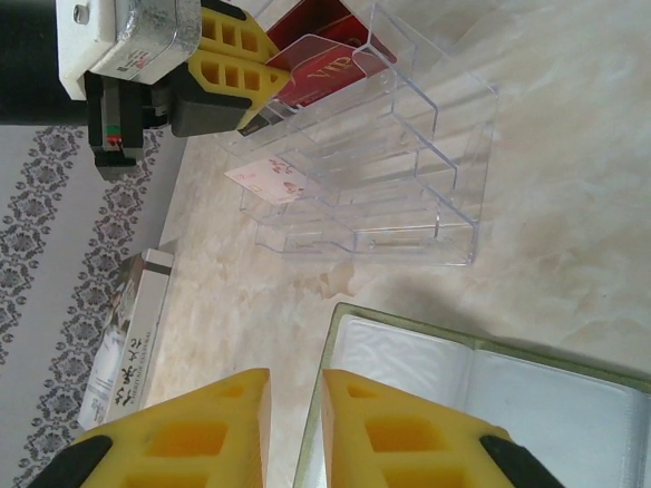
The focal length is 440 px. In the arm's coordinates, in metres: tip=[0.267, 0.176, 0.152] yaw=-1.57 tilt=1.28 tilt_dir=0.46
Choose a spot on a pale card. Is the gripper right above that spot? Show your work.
Pale card: at (269, 181)
Where the gripper would land: (603, 437)
Error right in the picture ≈ -0.153 m
Error up in the picture ≈ 0.198 m
Picture right, in the arm's axes = (cos(yaw), sin(yaw)) = (cos(-1.57), sin(-1.57)) = (0.001, -1.000)
Picture up, in the arm's axes = (-sin(yaw), cos(yaw)) = (1.000, 0.001)
Move = error right × picture right + error up × picture up = -0.153 × (0.001, -1.000) + 0.198 × (1.000, 0.001) = (0.198, 0.153) m
Goal = tip + move = (0.267, 0.176) + (0.198, 0.153) = (0.465, 0.329) m
Distance to move = √(0.198² + 0.153²) = 0.250 m
Lined up (within 0.02 m)? 0.250 ≥ 0.02, so no
